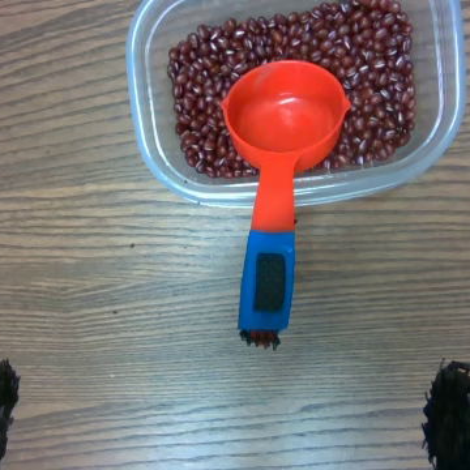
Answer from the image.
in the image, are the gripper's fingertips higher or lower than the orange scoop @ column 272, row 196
In the image, the gripper's fingertips appear lower than the orange scoop @ column 272, row 196.
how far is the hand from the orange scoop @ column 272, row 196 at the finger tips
12.2 centimetres from the fingertips.
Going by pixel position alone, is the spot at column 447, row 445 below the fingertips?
Yes.
